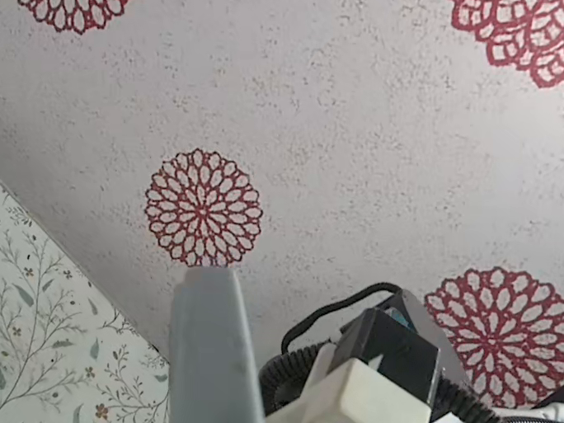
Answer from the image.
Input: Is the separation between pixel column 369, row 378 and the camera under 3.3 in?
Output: no
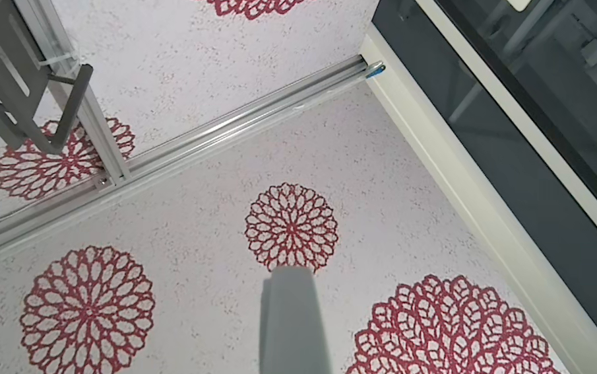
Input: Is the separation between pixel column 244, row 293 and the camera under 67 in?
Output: yes
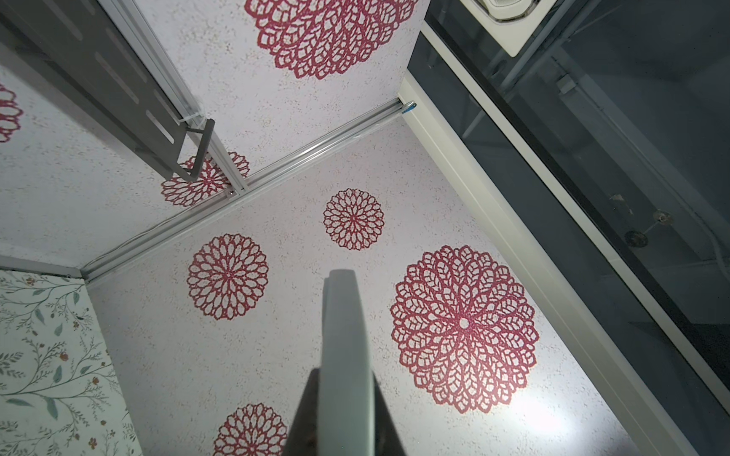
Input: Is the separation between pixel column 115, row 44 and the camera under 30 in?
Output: yes
